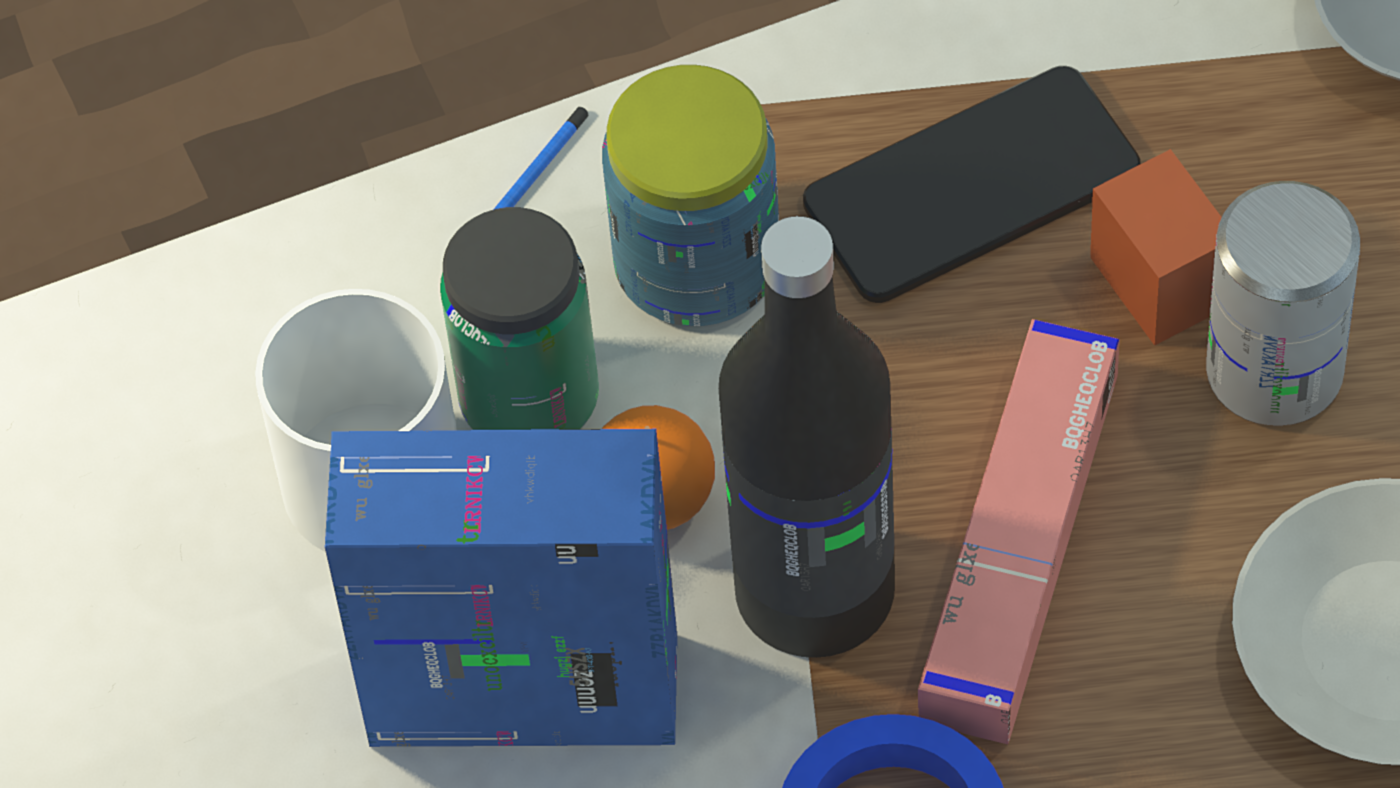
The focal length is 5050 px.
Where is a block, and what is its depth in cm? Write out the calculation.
Position in the image: (1156, 244)
Endpoints: (1113, 178), (1209, 311)
Size in the image = √((1209 − 1113)² + (311 − 178)²) = 164 px
Physical size ≈ 8.2 cm
Depth = focal length × physical size ÷ size in the image = 5050 × 8.2 ÷ 164 = 252.5 cm
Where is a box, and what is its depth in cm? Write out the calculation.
Position in the image: (504, 586)
Endpoints: (334, 589), (672, 586)
Size in the image = √((672 − 334)² + (589 − 586)²) = 338 px
Physical size ≈ 15.5 cm
Depth = focal length × physical size ÷ size in the image = 5050 × 15.5 ÷ 338 = 231.6 cm
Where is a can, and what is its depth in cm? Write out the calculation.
Position in the image: (1282, 302)
Endpoints: (1212, 297), (1351, 309)
Size in the image = √((1351 − 1212)² + (309 − 297)²) = 140 px
Physical size ≈ 6.5 cm
Depth = focal length × physical size ÷ size in the image = 5050 × 6.5 ÷ 140 = 234.5 cm
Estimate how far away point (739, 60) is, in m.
2.545
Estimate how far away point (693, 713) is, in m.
2.359
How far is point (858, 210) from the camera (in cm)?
248.6
